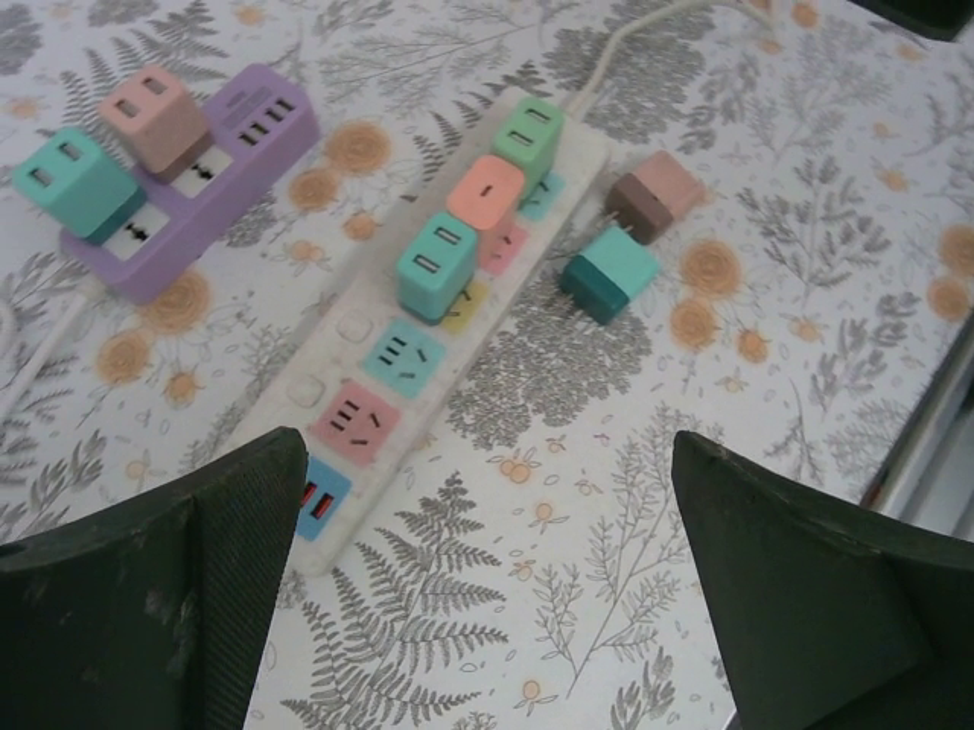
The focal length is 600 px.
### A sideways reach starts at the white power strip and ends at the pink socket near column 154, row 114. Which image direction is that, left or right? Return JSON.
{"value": "left"}

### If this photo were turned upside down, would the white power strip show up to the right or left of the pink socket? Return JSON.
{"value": "left"}

